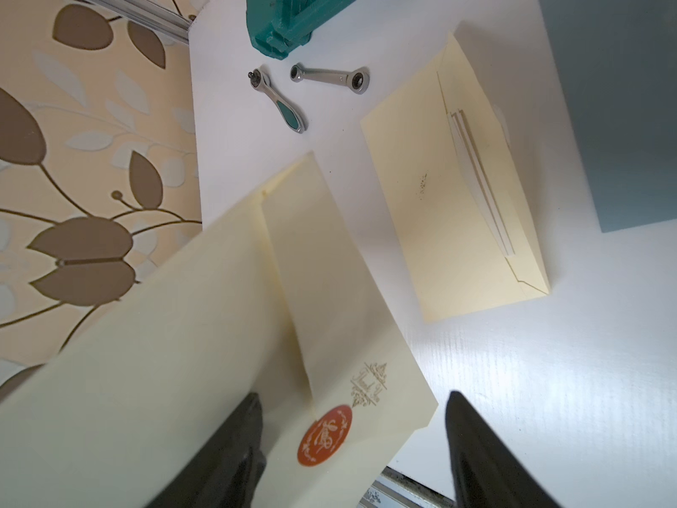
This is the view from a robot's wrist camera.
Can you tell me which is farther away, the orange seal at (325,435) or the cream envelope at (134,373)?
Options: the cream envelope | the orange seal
the orange seal
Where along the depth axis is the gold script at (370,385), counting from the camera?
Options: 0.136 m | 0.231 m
0.136 m
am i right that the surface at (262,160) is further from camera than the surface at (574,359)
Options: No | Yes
Yes
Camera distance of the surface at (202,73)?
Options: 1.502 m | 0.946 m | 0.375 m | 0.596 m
0.596 m
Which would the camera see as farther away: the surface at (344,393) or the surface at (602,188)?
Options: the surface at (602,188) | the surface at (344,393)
the surface at (602,188)
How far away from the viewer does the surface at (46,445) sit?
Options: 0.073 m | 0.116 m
0.073 m
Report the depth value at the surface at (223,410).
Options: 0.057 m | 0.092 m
0.092 m
